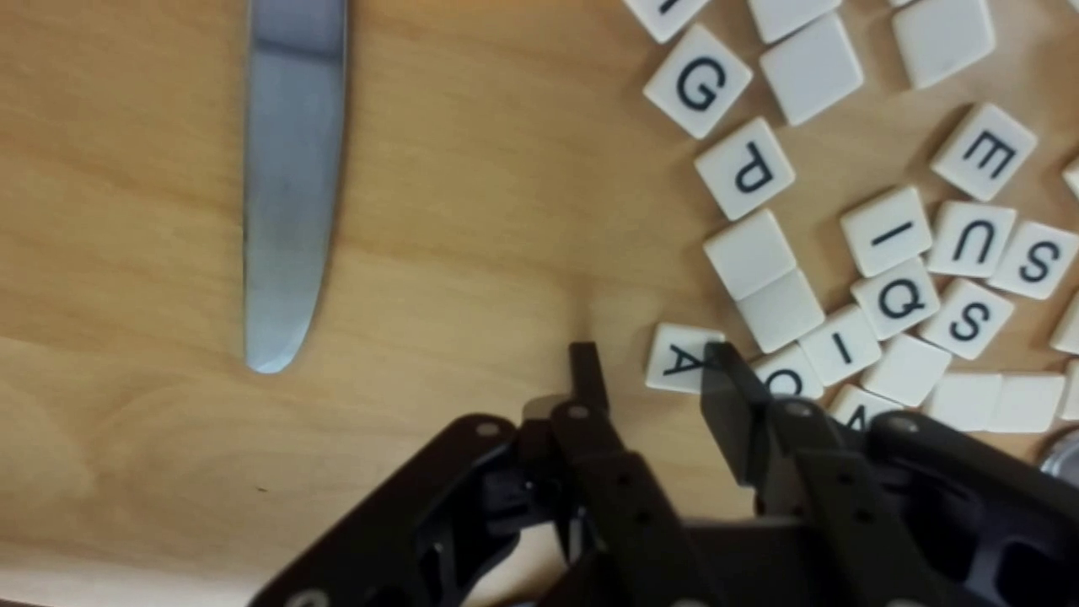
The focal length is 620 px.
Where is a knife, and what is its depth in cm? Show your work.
Pixel: (291, 212)
Edges: (243, 184), (339, 187)
Size in pixels = √((339 − 243)² + (187 − 184)²) = 96 px
Physical size ≈ 2.3 cm
Depth = focal length × physical size ÷ size in pixels = 620 × 2.3 ÷ 96 = 14.9 cm
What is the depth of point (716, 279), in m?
0.16
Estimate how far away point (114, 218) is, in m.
0.16
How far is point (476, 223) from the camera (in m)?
0.16
